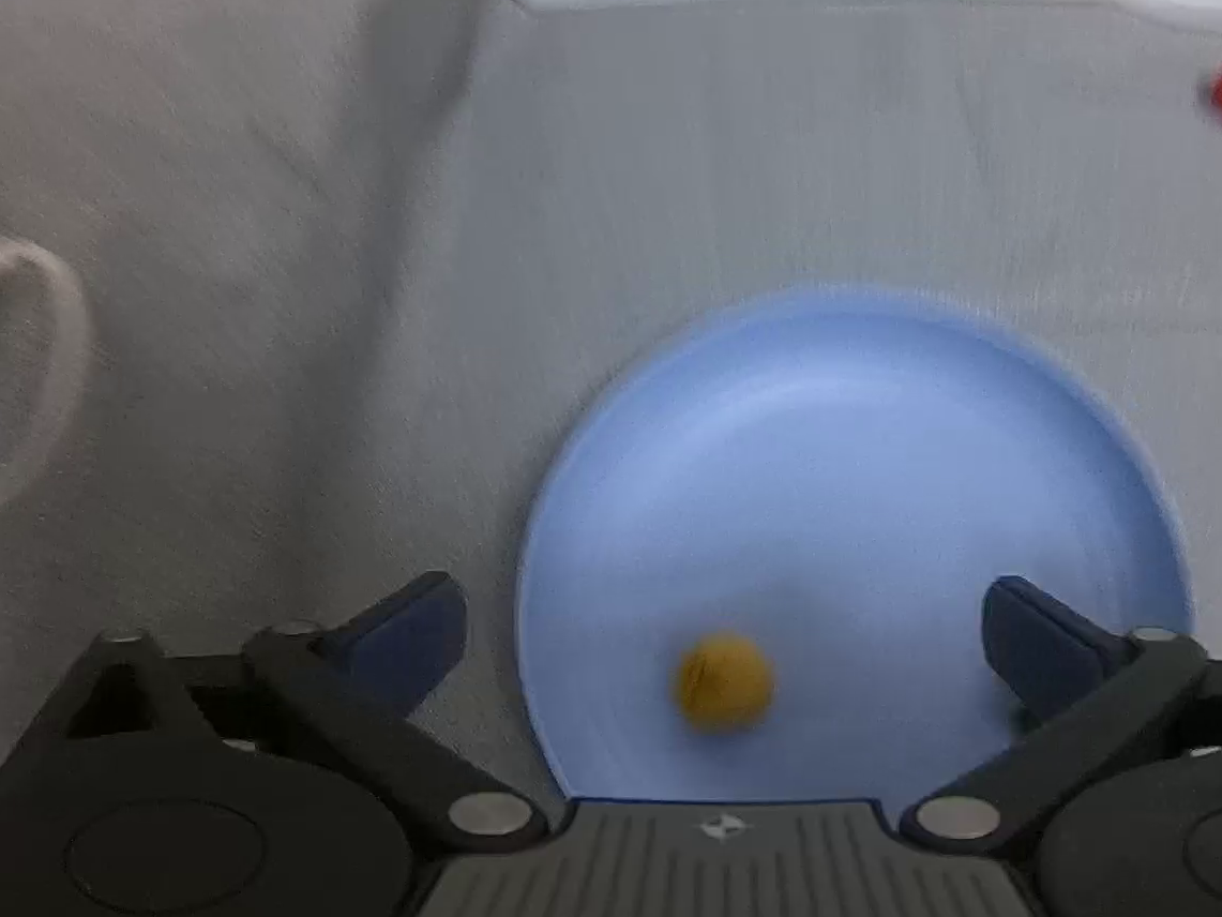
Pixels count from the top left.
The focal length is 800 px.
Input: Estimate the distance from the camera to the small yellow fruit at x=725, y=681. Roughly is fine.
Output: 8 in.
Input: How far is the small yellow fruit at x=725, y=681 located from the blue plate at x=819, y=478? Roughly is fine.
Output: 3 in.
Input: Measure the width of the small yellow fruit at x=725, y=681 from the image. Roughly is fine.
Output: 1 in.
